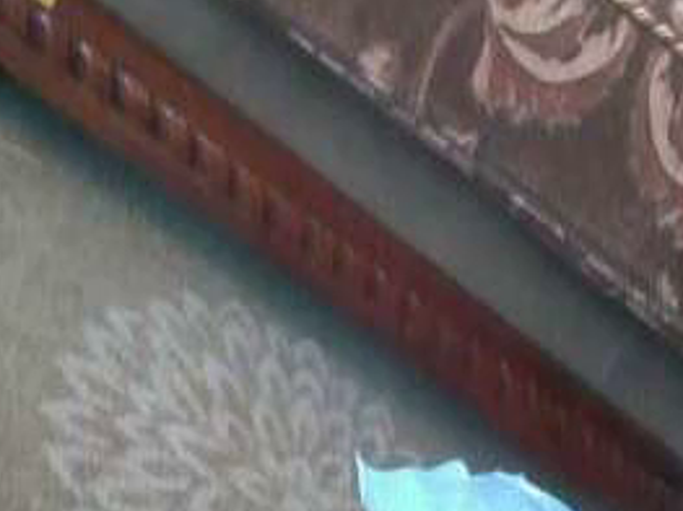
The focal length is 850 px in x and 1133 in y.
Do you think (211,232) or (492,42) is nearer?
(492,42)

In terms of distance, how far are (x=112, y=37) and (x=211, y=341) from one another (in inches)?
9.30

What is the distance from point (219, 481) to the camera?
73.8cm

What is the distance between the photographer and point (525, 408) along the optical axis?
894mm

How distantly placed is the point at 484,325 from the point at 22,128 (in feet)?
1.637

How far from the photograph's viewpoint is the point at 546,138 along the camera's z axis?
2.379 feet

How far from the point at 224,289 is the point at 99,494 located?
299 mm

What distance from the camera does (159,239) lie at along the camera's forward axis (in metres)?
0.920

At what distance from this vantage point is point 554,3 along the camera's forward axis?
700 mm

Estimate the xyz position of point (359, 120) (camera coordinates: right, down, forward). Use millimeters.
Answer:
(19, -96, 803)

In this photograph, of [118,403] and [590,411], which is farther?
[590,411]

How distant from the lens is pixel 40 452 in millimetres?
648

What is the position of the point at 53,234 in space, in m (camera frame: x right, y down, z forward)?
(-0.268, -0.015, 0.824)

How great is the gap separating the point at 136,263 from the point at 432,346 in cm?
30.4

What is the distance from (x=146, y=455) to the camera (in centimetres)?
71.1

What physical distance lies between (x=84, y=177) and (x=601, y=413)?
583mm

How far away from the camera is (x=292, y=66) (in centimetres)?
78.8

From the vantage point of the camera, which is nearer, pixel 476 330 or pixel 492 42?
pixel 492 42

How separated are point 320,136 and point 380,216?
0.086 metres

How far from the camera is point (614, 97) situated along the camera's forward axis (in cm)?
72.0

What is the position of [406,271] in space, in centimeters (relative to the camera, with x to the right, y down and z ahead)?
(6.7, 1.2, 85.2)
